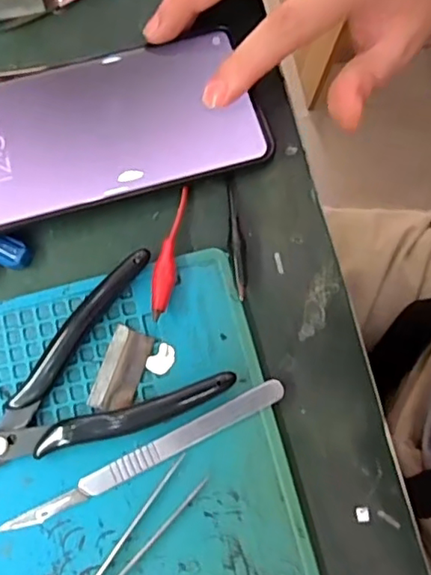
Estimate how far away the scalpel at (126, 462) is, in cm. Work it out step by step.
Endpoints: (2, 532), (282, 385)
True size ≈ 13.7 cm
Size in the image = √((282 - 2)² + (532 - 385)²) = 316 px
Focal length ≈ 580 px
Distance from the camera = focal length · true size / size in the image = 580 · 13.7 / 316 = 25.1 cm
